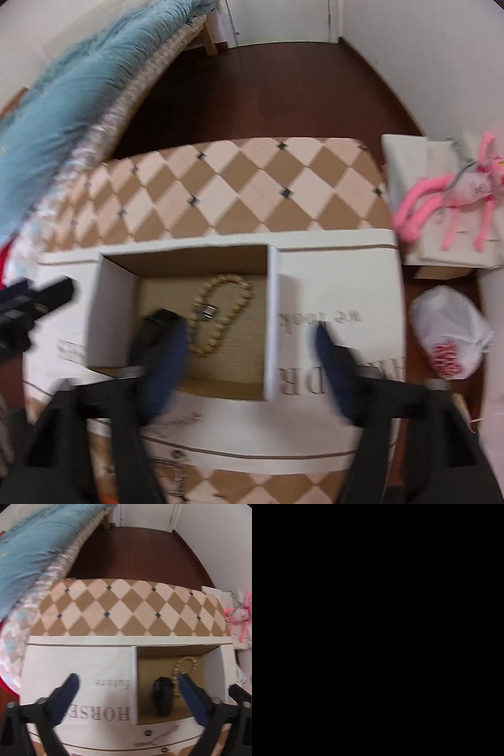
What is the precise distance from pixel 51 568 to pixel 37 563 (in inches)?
3.69

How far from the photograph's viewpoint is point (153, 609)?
299mm

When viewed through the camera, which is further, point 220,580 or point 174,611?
point 220,580

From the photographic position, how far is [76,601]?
299 millimetres

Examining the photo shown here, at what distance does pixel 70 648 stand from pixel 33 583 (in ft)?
0.870

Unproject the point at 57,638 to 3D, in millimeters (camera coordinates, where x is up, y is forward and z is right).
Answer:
(-17, 256, -155)

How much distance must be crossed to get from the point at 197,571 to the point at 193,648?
4.361 ft

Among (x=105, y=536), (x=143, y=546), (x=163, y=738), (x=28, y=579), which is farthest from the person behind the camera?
(x=105, y=536)

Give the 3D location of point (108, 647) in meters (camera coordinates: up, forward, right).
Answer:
(-0.036, 0.254, -0.037)

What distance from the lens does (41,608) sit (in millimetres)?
288

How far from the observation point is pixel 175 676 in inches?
9.02

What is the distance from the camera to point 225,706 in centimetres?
5.1

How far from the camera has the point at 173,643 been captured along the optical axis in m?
0.265

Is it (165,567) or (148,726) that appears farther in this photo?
(165,567)

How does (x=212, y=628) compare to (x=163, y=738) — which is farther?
(x=212, y=628)

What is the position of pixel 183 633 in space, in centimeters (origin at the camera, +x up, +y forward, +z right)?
(-0.7, 27.6, 13.7)

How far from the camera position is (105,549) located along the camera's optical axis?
1156 mm

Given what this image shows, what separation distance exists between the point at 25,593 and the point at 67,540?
258 millimetres

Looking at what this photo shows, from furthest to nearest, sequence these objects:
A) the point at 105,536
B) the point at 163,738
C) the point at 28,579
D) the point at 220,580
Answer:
the point at 105,536, the point at 220,580, the point at 28,579, the point at 163,738

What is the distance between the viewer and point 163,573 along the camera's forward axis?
103.1 centimetres

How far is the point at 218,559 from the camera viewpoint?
2.486 ft

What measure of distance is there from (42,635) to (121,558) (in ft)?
3.636

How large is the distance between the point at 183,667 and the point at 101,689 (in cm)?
17.6
